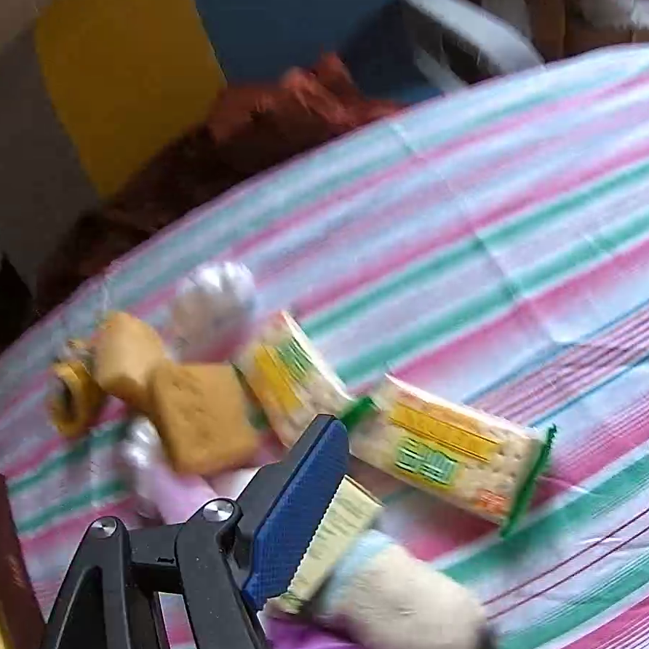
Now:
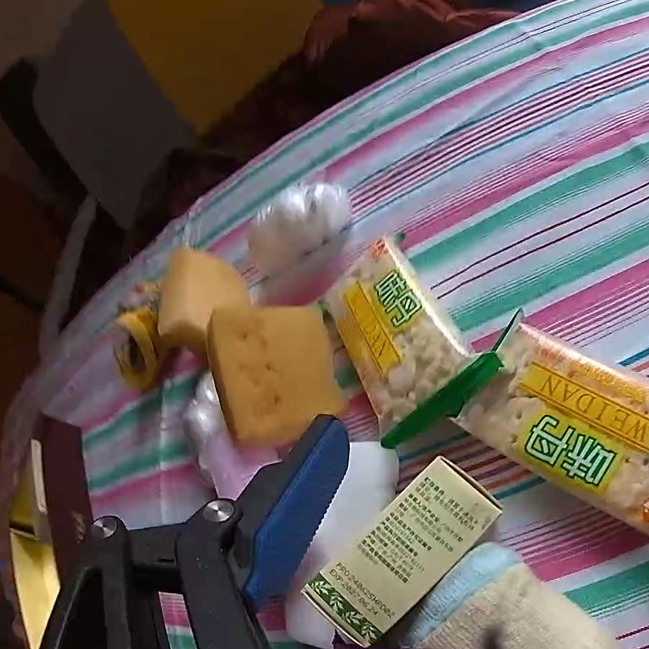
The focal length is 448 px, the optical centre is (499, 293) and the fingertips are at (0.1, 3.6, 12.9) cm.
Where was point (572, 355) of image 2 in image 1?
[425, 396]
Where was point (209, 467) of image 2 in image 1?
[151, 496]
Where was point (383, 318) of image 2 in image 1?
[285, 373]
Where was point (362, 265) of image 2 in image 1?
[265, 332]
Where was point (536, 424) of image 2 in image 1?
[401, 445]
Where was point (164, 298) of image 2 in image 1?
[101, 353]
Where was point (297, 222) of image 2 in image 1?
[214, 295]
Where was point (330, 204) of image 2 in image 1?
[241, 282]
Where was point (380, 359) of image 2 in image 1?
[285, 403]
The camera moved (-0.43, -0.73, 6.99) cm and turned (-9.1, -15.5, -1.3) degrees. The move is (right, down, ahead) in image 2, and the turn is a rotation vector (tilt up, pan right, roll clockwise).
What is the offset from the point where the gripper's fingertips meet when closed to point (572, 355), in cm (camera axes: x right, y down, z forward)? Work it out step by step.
Same point in image 1: (425, 396)
Lens distortion: too large to triangulate
Depth by eye ~ 17.0 cm
Right of the camera = (x - centre x) * depth / focal length = (572 - 499) * 17.0 / 448 = 2.8 cm
Down from the camera = (y - centre y) * depth / focal length = (355 - 293) * 17.0 / 448 = 2.4 cm
Offset = (right, down, depth) - fingertips = (2.8, 2.4, 17.0) - (0.1, 3.6, 12.9) = (2.7, -1.2, 4.1) cm
Would closing now pinch that exact spot? no
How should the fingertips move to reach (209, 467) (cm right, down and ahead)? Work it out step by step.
Same point in image 1: (151, 496)
Lens distortion: too large to triangulate
Depth by eye ~ 17.1 cm
Right of the camera ~ -14.0 cm
Down from the camera ~ 8.4 cm
Offset = (right, down, depth) - fingertips = (-14.0, 8.4, 17.1) - (0.1, 3.6, 12.9) = (-14.1, 4.8, 4.2) cm
Would closing now pinch that exact spot? no
